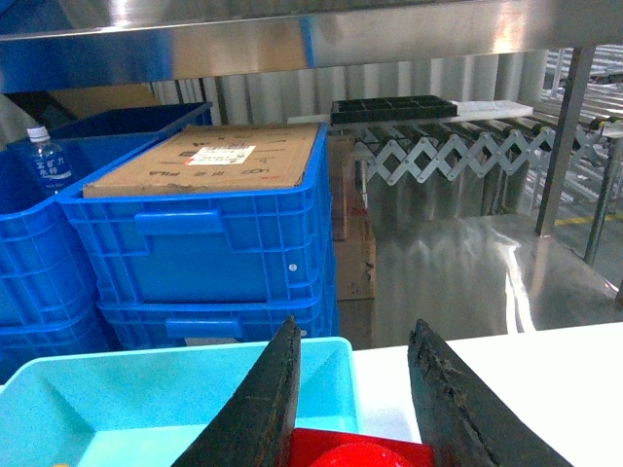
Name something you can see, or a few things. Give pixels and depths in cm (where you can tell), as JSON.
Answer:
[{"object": "blue box", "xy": [147, 399], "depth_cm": 40.1}, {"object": "shelf", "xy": [341, 33]}, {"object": "red block", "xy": [360, 452], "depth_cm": 7.7}, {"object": "folding roller conveyor", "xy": [438, 146], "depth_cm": 138.2}]

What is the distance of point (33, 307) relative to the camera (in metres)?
0.503

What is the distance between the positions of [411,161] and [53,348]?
1181 mm

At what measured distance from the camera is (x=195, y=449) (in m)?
0.062

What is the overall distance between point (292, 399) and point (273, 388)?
0.018 metres

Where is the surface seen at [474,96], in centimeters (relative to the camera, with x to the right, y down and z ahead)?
(76.2, -70.7, 187.8)

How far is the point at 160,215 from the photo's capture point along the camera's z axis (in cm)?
46.1

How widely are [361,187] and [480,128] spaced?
19.44 inches

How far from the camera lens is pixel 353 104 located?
163.2cm

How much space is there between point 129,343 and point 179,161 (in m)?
0.292

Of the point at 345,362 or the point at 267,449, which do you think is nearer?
the point at 267,449

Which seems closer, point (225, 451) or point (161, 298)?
point (225, 451)

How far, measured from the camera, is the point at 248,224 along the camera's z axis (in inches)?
18.60

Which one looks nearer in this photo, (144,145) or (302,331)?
(302,331)

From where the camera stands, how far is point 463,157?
1379 millimetres

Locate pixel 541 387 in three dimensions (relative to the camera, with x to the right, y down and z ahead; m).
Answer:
(0.257, 0.166, 0.444)

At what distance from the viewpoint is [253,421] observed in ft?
0.219

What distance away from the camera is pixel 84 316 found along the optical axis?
1.733 ft
